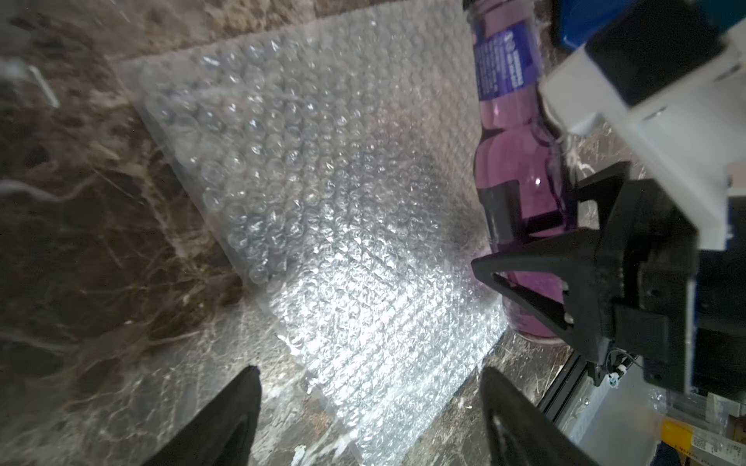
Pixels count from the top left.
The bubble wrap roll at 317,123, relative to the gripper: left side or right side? left
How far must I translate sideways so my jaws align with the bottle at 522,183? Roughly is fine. 8 cm to the right
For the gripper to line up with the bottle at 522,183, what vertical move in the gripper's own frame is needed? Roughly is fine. 5 cm up
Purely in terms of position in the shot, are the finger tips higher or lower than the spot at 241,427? higher
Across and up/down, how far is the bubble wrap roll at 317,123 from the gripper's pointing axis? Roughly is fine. 3 cm to the left, then 7 cm up
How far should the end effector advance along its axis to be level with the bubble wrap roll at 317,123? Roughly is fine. 9 cm
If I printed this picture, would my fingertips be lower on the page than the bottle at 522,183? yes
